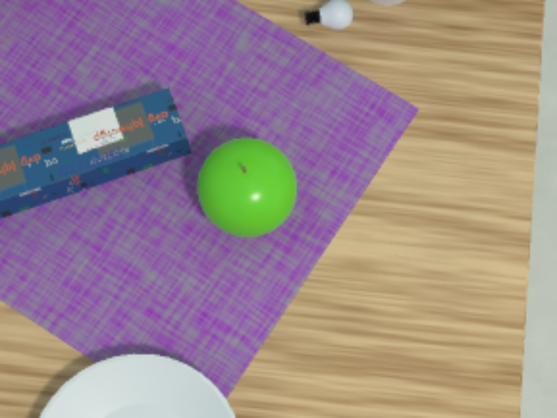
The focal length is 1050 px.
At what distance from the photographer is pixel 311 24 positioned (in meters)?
0.862

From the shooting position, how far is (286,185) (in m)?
0.768

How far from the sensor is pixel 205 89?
855 mm

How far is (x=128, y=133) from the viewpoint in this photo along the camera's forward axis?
80.7 centimetres

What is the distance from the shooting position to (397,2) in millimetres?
874

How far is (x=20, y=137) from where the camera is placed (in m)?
0.809

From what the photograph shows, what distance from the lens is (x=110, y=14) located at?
87.8 cm

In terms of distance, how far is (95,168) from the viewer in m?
0.800
